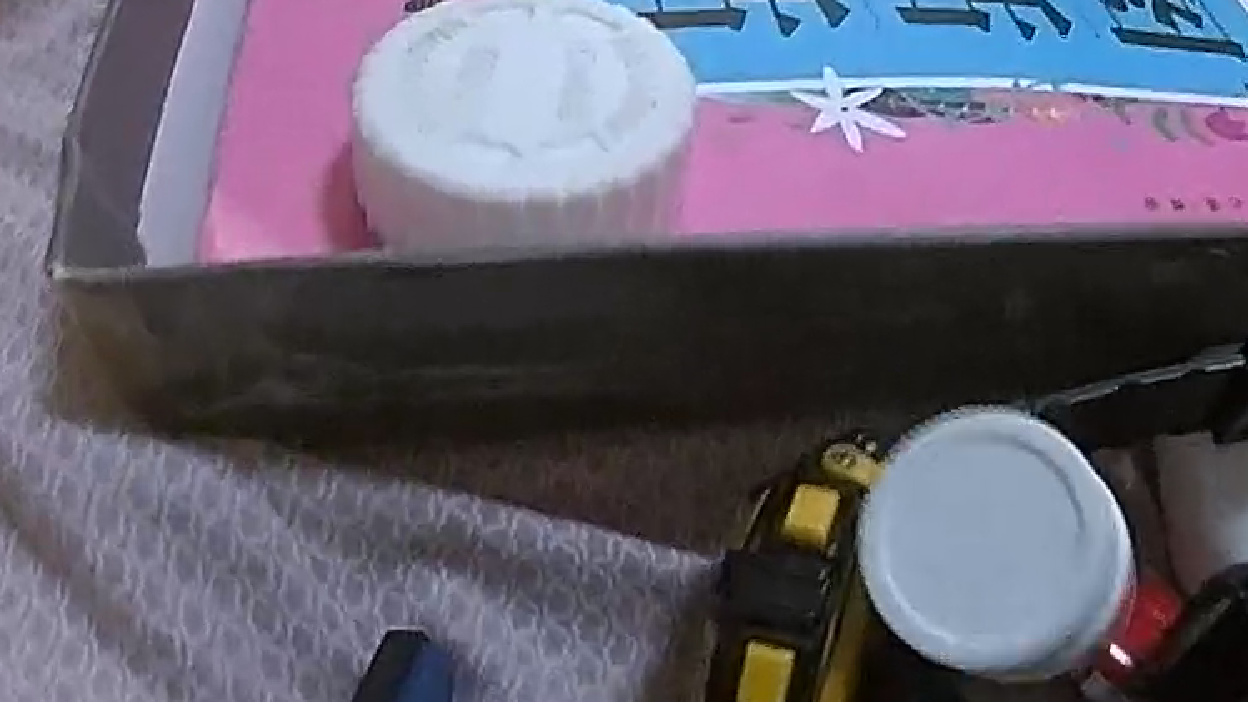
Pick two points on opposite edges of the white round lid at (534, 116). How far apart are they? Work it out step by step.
Actual size ≈ 4.7 cm
Edge pixels: (353, 129), (696, 106)
Size in the image = √((696 − 353)² + (129 − 106)²) = 344 px
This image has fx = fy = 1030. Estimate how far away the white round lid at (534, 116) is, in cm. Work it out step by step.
Depth = focal length × actual size ÷ size in the image = 1030 × 4.7 ÷ 344 = 14.1 cm
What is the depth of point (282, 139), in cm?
15.0
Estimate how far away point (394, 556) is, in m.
0.118
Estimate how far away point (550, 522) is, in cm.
12.5
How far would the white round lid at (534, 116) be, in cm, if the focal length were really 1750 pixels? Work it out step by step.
Depth = focal length × actual size ÷ size in the image = 1750 × 4.7 ÷ 344 = 23.9 cm
